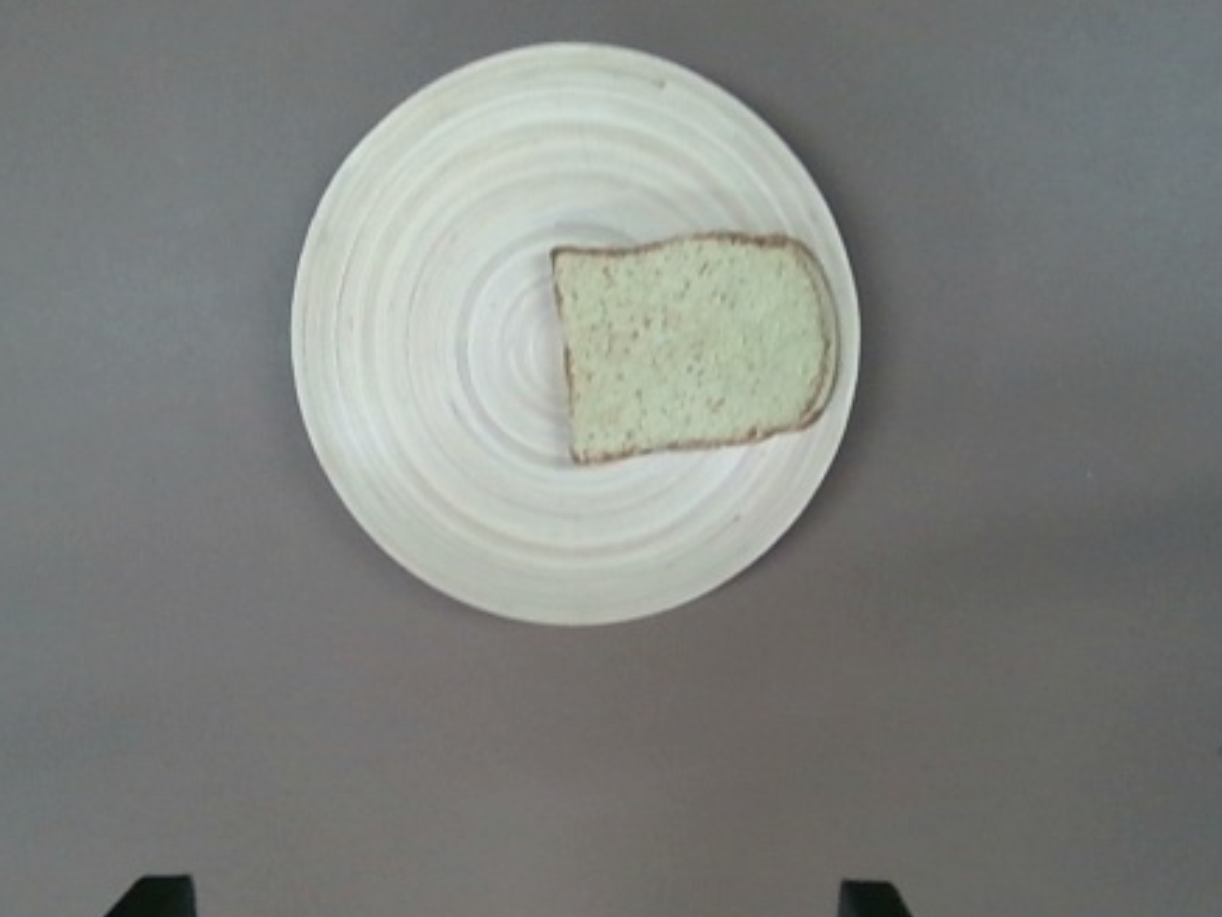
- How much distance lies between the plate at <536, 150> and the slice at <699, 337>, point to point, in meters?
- 0.128 m
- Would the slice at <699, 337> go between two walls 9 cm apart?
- nope
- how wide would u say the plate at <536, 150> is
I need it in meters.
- 0.295 m
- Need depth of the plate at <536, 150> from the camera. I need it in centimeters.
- 56.0 cm
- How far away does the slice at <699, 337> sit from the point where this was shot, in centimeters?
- 55.7 cm
